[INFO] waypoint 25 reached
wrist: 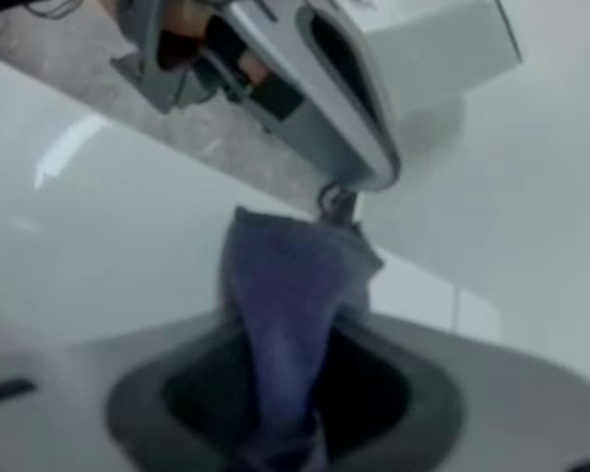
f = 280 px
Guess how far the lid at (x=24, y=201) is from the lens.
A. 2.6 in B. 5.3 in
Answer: A
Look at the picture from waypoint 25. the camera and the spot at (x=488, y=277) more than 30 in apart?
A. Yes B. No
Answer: B
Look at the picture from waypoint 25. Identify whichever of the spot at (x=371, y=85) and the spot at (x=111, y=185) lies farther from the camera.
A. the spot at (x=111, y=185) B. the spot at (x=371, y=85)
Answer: B
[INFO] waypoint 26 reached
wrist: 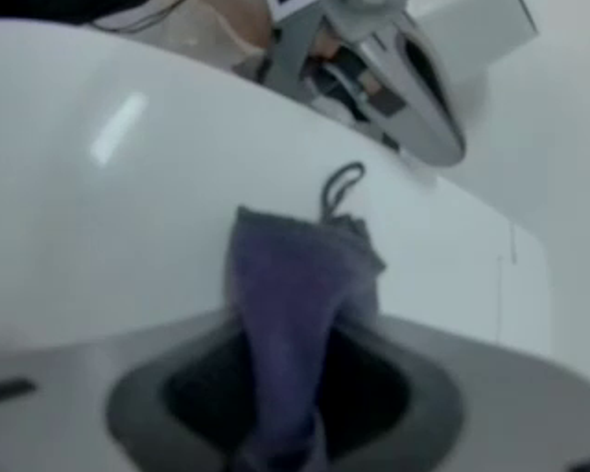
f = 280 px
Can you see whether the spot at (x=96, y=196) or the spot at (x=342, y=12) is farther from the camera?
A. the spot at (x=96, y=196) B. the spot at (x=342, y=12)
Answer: B
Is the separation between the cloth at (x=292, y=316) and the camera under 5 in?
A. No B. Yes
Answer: B
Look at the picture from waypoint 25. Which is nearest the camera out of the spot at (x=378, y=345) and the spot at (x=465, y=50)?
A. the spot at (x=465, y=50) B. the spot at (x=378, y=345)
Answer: B
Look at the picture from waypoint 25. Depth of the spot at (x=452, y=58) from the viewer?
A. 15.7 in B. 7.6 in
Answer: A
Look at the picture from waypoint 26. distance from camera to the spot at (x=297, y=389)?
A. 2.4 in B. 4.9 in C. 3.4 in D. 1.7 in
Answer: C
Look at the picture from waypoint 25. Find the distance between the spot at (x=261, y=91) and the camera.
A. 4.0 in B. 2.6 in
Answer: A
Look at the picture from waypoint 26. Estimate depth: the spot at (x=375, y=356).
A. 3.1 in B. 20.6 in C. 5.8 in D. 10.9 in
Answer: A
